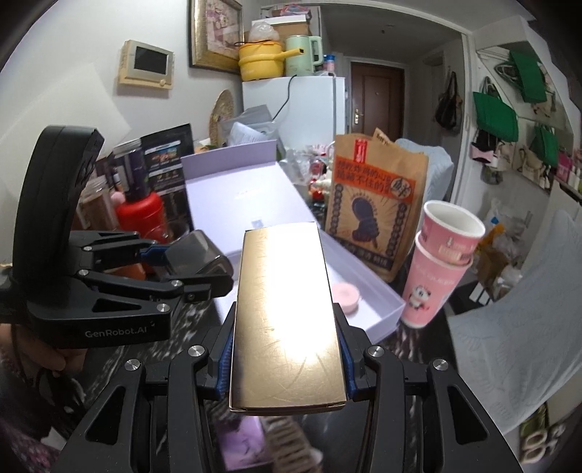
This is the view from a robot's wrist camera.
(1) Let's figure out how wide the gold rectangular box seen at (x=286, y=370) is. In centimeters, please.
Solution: About 4.3cm across.
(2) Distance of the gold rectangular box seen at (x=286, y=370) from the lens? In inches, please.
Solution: The camera is 3.0in from the gold rectangular box seen at (x=286, y=370).
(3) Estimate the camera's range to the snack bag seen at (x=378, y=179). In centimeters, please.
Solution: The depth is 31.2cm.
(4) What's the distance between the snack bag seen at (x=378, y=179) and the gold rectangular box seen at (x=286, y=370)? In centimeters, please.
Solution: Somewhere around 31.3cm.
